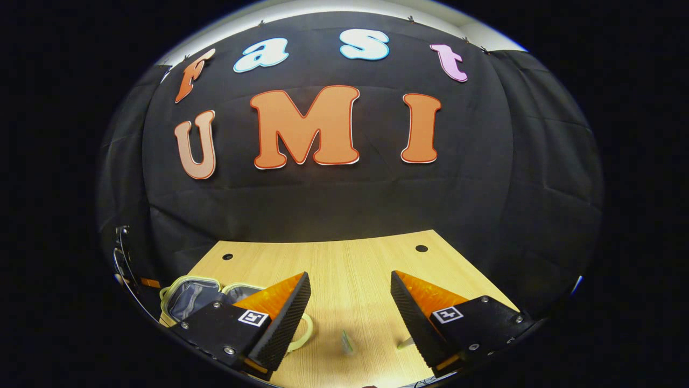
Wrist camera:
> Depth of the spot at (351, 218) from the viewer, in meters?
approximately 0.674m
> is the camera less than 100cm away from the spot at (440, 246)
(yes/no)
yes
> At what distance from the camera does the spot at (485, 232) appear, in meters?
approximately 0.624m
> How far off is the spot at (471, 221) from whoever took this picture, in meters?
approximately 0.668m
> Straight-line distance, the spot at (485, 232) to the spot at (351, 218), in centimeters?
approximately 67.6cm
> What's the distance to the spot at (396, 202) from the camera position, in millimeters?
approximately 661mm
